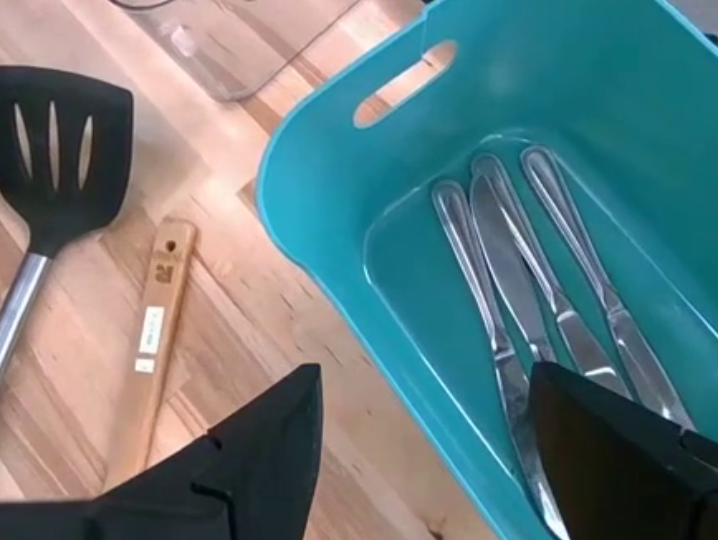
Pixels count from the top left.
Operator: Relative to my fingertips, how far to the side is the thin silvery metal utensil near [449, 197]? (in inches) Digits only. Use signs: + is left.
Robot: -1.2
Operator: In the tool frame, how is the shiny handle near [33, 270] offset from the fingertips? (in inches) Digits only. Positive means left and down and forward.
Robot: [9.6, 2.2, 9.4]
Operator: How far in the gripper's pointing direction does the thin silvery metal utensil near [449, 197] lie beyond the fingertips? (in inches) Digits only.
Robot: 9.2
